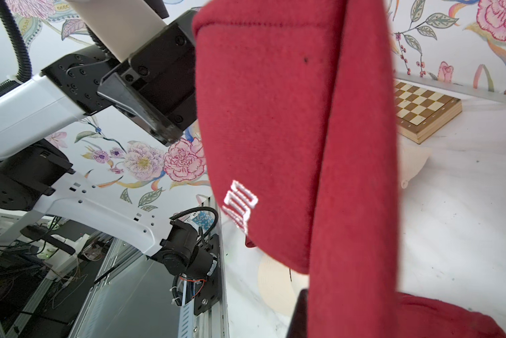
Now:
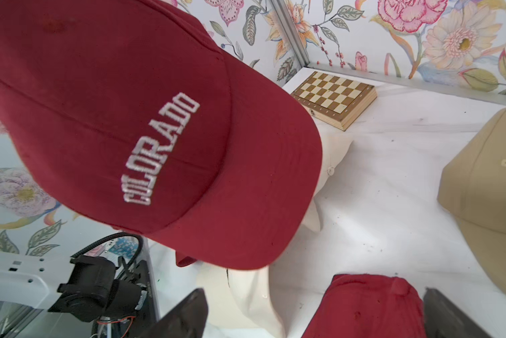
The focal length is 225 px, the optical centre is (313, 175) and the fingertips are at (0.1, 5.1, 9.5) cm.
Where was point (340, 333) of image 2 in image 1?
out of view
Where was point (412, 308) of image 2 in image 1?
out of view
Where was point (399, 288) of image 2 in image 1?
[484, 326]
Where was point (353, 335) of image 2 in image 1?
out of view
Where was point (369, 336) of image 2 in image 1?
out of view
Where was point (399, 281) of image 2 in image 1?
[484, 319]
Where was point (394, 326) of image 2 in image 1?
out of view
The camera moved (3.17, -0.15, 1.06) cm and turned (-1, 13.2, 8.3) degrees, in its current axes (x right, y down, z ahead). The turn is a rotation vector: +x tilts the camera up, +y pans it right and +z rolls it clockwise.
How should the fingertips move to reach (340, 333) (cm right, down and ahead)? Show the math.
Same point in image 1: out of view, so can't triangulate
Depth ≈ 22.1 cm
Right of the camera ≈ 2.6 cm
Down from the camera ≈ 14.5 cm
Offset = (right, down, depth) − fingertips = (2.6, 14.5, 22.1) − (0.1, 5.1, 9.5) = (2.5, 9.4, 12.6) cm
Between the fingers? no
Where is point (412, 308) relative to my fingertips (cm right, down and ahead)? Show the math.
Same point in image 1: out of view, so can't triangulate
Depth ≈ 18.8 cm
Right of the camera ≈ 8.3 cm
Down from the camera ≈ 10.4 cm
Offset = (right, down, depth) − fingertips = (8.3, 10.4, 18.8) − (0.1, 5.1, 9.5) = (8.2, 5.3, 9.3) cm
Between the fingers? no
